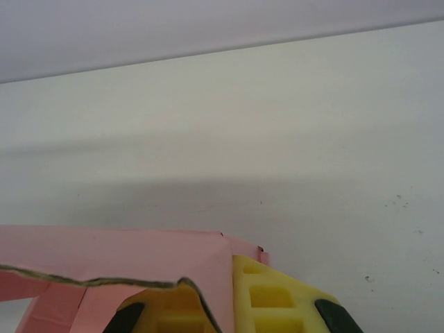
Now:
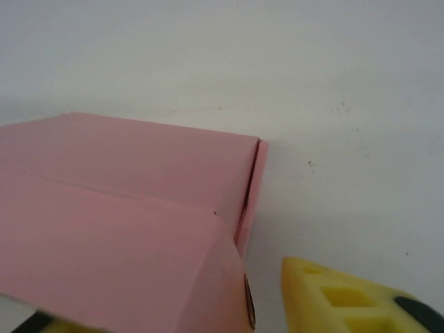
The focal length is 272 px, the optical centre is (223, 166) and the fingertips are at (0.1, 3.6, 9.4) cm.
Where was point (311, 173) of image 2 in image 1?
[371, 293]
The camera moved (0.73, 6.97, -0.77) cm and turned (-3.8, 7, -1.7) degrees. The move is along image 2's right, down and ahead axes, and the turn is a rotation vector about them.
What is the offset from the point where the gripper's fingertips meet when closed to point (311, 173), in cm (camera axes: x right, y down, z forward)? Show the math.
In image 1: (371, 293)
Lens distortion: small
With the camera's turn undone = (371, 293) rotated by (3.8, -7, 1.7) degrees = (324, 269)
Disparity in y = 269 - 173 = 96 px
Pixels from centre = 269 - 166 = 103 px
Depth = (focal length * move down - pixels from centre * move ahead) / disparity = (272 * 6.97 - 103 * (-0.77)) / 96 = (1895.84 - (-79.31)) / 96 = 1975.15 / 96 = 20.6 cm
Right of the camera = (x - centre x) * depth / focal length = (311 - 223) * 20.6 / 272 = 6.7 cm
Down from the camera = (y - centre y) * depth / focal length = (173 - 166) * 20.6 / 272 = 0.5 cm
Offset = (right, down, depth) - fingertips = (6.7, 0.5, 20.6) - (0.1, 3.6, 9.4) = (6.6, -3.1, 11.2) cm
Between the fingers? no
